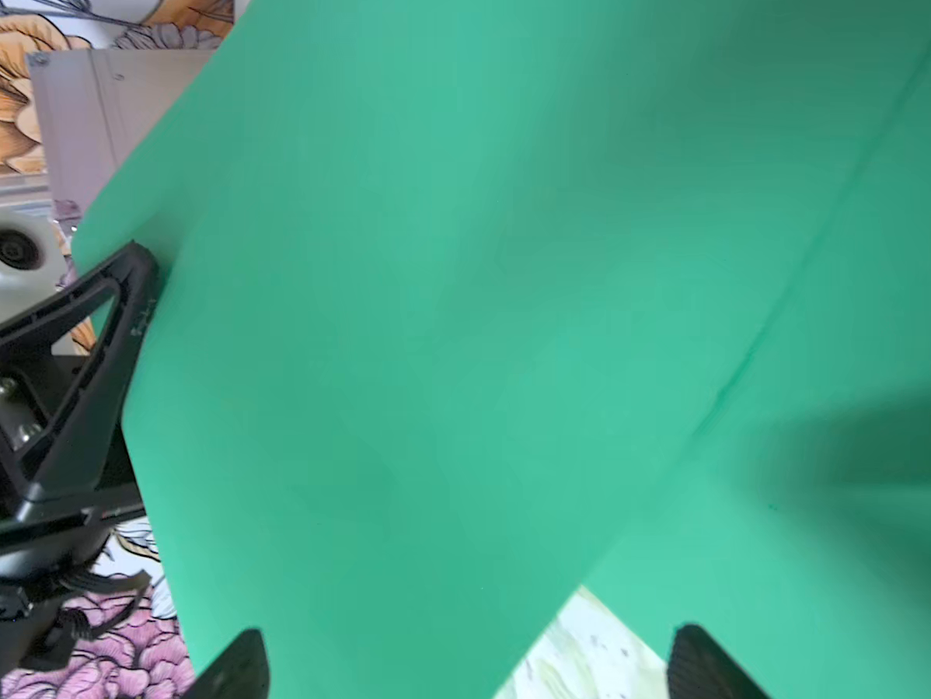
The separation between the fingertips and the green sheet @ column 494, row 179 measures 9.9 cm.
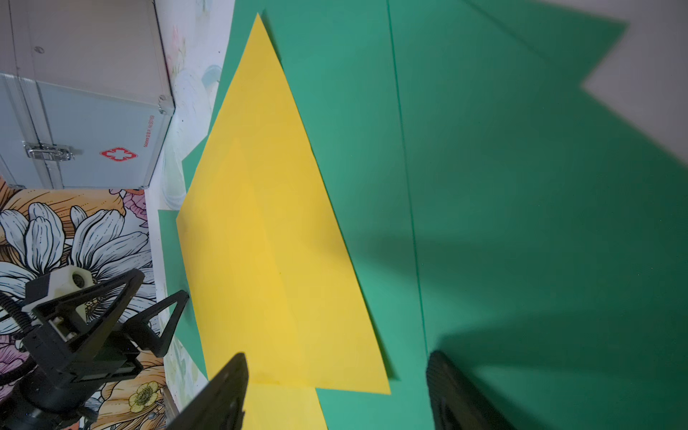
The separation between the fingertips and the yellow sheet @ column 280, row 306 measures 9.3 cm.
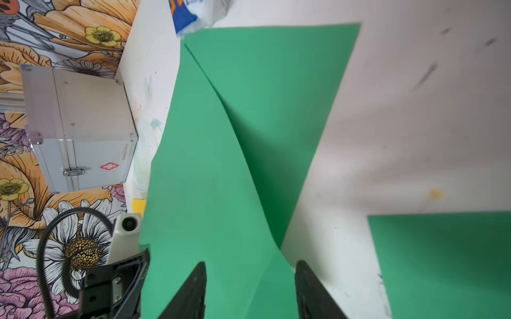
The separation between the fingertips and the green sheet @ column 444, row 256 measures 9.3 cm.
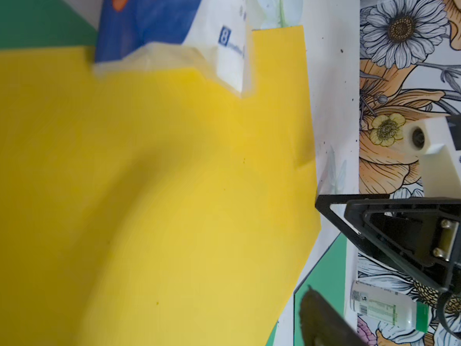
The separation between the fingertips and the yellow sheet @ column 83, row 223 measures 5.4 cm.
